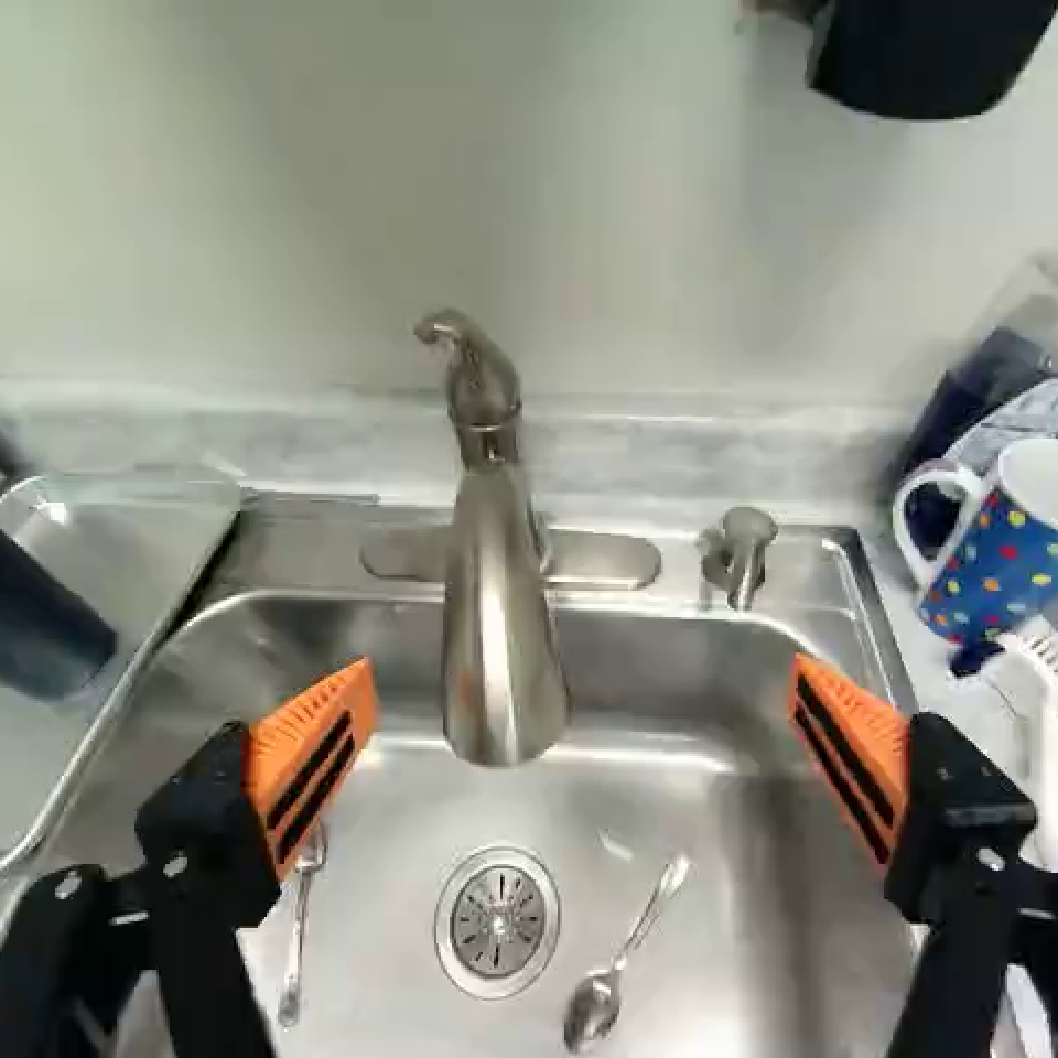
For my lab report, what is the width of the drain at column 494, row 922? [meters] about 0.115 m
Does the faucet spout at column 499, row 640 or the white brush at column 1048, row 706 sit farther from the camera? the white brush
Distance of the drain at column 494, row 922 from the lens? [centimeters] about 47.8 cm
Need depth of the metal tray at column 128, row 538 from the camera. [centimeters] about 47.8 cm
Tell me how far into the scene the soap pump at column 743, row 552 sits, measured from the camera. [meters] about 0.418 m
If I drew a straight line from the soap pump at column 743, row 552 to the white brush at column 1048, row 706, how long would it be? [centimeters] about 22.0 cm
